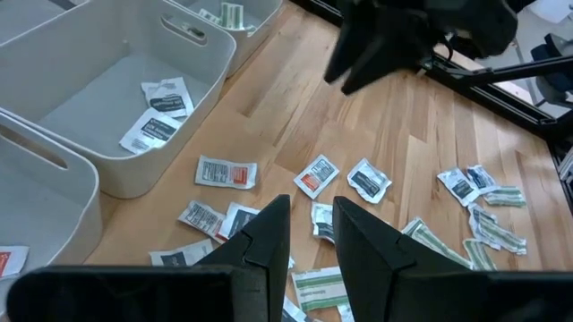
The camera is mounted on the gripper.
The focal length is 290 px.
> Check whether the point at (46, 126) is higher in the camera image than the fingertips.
Yes.
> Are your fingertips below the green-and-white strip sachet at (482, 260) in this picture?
No.
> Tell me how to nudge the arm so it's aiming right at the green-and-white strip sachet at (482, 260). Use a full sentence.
For a straight-on approach to the green-and-white strip sachet at (482, 260), shift the end effector 23.3 centimetres to the right and 18.3 centimetres down.
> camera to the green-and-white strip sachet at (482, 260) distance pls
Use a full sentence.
The distance between the lens and the green-and-white strip sachet at (482, 260) is 36.1 centimetres.
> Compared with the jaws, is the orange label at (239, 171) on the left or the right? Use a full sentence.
Aligning the TCP with the orange label at (239, 171) requires a shift to the left.
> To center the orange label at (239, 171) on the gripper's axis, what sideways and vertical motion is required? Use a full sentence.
The in-plane displacement from the gripper axis to the orange label at (239, 171) amounts to 6.5 centimetres to the left and 6.2 centimetres down.
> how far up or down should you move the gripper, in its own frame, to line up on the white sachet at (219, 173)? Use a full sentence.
In the tool frame, the vertical correction needed to align with the white sachet at (219, 173) is 6.0 centimetres down.
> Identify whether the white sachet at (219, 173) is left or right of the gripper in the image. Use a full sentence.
For alignment with the white sachet at (219, 173), the direction of travel is left.
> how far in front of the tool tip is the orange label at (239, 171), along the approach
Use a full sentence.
Measured along the approach axis, the fingertips are short of the orange label at (239, 171) by 20.1 centimetres.
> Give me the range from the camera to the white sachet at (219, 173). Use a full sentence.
The white sachet at (219, 173) has a depth from the camera of 31.0 centimetres.
